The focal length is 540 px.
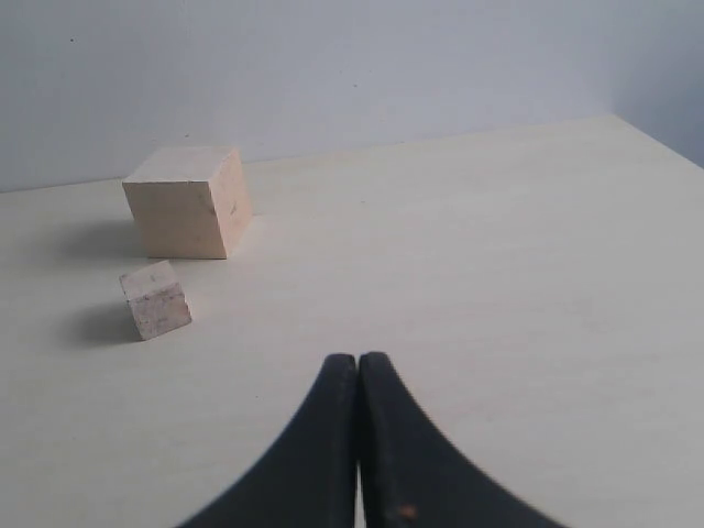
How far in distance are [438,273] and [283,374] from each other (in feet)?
0.52

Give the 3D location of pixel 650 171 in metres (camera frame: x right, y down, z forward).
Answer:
(0.311, -0.074, 0.567)

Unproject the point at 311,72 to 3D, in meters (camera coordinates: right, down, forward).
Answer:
(-0.044, -0.195, 0.623)

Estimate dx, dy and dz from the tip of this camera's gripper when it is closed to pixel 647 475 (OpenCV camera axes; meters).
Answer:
(0.154, 0.088, 0.166)

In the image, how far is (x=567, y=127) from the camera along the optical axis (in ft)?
2.24

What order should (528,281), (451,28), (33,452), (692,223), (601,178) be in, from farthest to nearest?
(451,28) > (601,178) > (692,223) > (528,281) > (33,452)

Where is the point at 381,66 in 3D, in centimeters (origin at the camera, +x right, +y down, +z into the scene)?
(3.6, -20.4, 63.0)

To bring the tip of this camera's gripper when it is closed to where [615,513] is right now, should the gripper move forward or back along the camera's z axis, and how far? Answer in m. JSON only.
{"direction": "forward", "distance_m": 0.151}

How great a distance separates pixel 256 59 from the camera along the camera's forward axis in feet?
2.00

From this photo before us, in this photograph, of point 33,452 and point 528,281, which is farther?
point 528,281

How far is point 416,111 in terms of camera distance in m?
0.67

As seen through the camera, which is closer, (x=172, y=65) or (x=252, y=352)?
(x=252, y=352)

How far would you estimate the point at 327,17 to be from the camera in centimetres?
59.3

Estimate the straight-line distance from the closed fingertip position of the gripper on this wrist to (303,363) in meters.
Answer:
0.26

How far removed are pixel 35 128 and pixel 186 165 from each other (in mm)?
267

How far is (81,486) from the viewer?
12.11 inches

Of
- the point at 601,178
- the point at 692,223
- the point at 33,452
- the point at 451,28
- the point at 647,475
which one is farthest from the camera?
the point at 451,28

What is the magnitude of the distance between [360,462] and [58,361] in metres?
0.36

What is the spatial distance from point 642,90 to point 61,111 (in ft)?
2.29

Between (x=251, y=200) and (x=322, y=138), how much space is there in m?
0.14

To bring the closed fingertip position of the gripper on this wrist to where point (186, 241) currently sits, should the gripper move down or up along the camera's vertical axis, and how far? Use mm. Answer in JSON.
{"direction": "up", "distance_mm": 35}

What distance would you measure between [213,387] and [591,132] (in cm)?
53.7

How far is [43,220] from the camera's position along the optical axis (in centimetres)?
58.2

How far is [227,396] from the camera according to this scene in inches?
13.97

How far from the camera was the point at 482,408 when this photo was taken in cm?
33.0

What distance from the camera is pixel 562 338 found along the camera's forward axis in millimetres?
375

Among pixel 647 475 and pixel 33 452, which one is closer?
pixel 647 475
